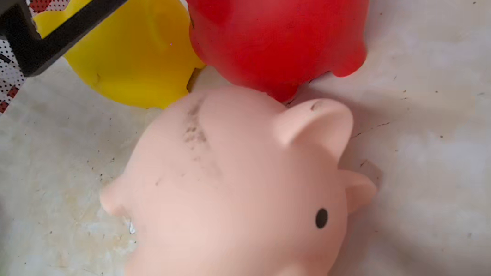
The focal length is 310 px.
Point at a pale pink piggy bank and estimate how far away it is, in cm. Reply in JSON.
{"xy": [235, 193], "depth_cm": 11.1}
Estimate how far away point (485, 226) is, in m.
0.153
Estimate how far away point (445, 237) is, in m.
0.159
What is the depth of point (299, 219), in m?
0.115
